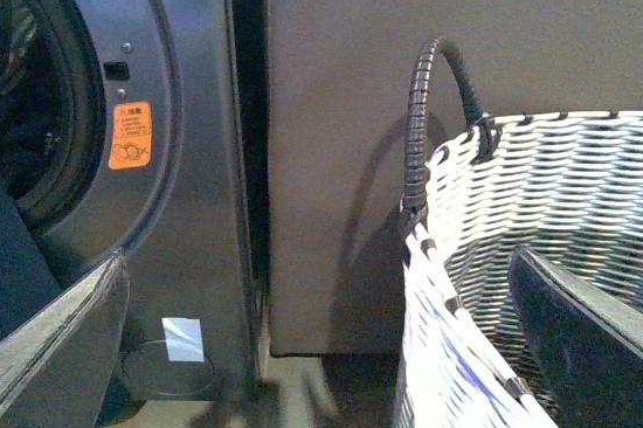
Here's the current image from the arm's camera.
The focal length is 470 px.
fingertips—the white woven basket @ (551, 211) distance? approx. 41.4 centimetres
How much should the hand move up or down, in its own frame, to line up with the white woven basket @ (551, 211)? 18.7 centimetres down
